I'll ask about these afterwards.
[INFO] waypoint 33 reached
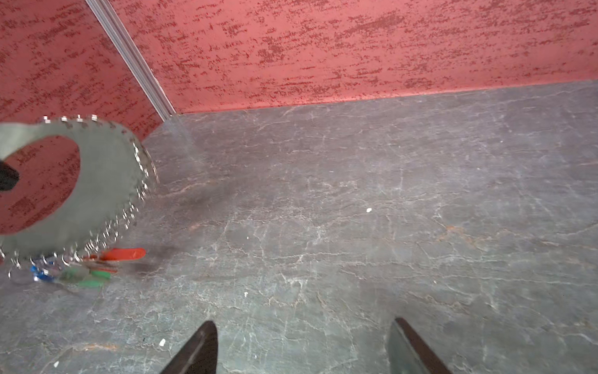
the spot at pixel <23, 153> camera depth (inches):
22.4
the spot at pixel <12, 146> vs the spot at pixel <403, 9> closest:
spot at pixel <12, 146>
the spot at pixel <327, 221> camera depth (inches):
13.9
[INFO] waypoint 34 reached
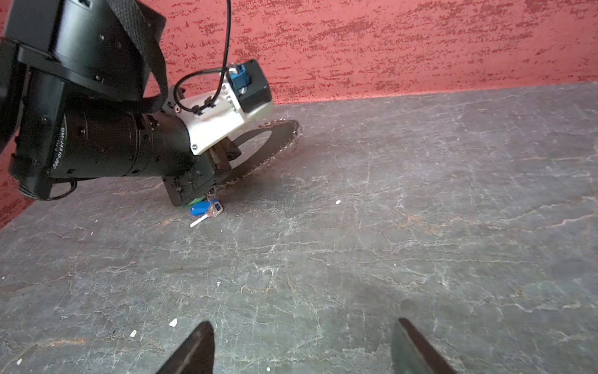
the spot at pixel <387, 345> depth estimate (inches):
9.2
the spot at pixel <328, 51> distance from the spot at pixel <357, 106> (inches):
4.8
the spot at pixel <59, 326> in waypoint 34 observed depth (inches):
13.0
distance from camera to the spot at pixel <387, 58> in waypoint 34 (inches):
20.1
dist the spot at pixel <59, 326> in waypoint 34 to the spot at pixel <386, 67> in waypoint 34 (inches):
25.2
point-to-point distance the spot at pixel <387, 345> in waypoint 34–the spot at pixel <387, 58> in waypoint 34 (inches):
18.4
